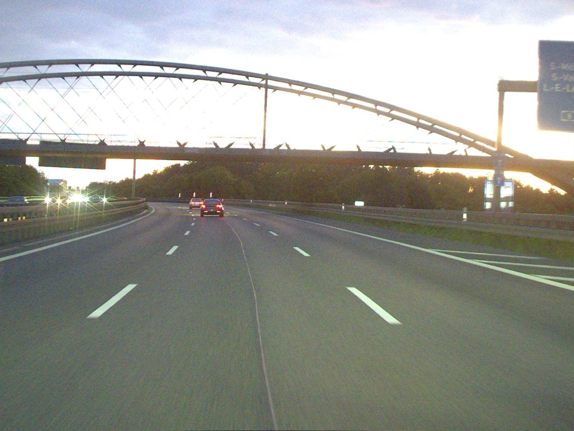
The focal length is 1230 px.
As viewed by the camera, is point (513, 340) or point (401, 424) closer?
point (401, 424)

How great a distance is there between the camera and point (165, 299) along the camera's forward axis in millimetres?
18369

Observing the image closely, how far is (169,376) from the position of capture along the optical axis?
1051cm

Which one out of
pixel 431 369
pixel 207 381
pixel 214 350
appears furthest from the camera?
pixel 214 350

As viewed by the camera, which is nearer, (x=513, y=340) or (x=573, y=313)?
(x=513, y=340)

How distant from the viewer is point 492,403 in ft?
30.2

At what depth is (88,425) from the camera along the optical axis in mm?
8267

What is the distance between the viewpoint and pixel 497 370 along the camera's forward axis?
11036 mm

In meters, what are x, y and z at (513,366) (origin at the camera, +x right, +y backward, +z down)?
(2.08, -11.33, 1.37)

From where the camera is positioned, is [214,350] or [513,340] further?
[513,340]

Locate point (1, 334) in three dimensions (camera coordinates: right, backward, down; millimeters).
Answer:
(-3145, -13480, 1302)

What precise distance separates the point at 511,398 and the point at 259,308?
25.5 ft

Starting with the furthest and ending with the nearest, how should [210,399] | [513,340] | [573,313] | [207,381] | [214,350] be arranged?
[573,313], [513,340], [214,350], [207,381], [210,399]

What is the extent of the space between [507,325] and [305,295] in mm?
4903

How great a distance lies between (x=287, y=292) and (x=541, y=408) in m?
10.8

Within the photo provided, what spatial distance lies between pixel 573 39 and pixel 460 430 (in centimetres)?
5820

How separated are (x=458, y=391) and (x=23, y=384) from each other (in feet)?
11.7

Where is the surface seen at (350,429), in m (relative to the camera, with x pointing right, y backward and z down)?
(0.42, -8.18, 1.41)

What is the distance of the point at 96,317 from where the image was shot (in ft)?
50.6

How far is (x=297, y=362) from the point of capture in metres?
11.4

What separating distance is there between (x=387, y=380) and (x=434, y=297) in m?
8.85

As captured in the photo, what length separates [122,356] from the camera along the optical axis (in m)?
11.8

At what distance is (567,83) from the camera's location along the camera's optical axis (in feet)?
209
